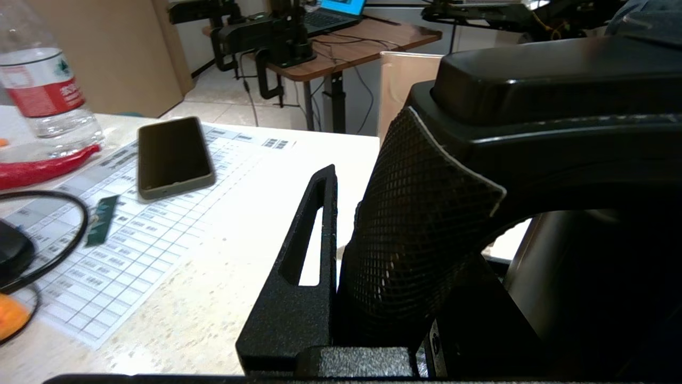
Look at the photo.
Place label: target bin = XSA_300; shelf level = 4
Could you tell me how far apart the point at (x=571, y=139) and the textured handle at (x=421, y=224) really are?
A string stretched from the point at (x=571, y=139) to the textured handle at (x=421, y=224) would measure 2.4 centimetres.
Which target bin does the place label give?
XSA_300
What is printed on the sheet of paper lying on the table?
A grid of lines with small text
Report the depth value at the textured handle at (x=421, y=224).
The image puts the textured handle at (x=421, y=224) at a depth of 5.6 centimetres.
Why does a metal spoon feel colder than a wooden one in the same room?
Metal conducts heat away from your hand faster than wood does.
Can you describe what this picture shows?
A black device with a mesh-textured part fills the right side, above a pale table holding a phone, a printed sheet and a bottle, with a laptop on a brown desk behind.
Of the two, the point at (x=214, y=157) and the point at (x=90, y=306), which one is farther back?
Of the pair the point at (x=214, y=157) and the point at (x=90, y=306), the one farther out is the point at (x=214, y=157).
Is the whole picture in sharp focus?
No, the picture is a little soft, and the things at the left edge look blurry.
